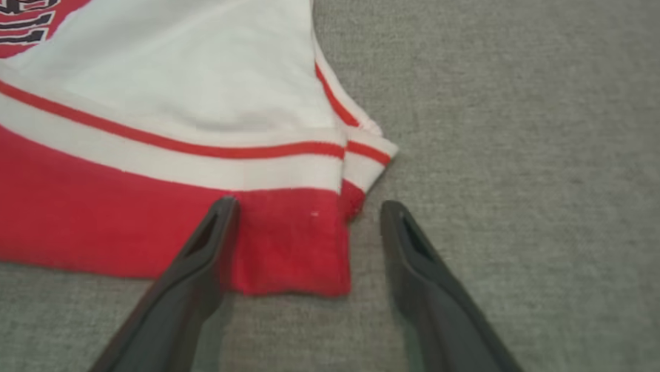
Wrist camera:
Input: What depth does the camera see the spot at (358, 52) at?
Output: 140 mm.
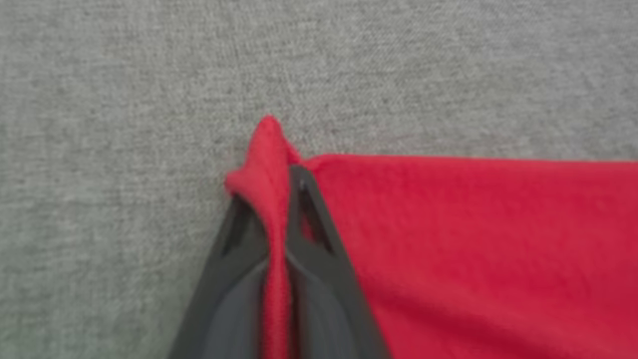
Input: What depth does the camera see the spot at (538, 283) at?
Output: 109 mm.
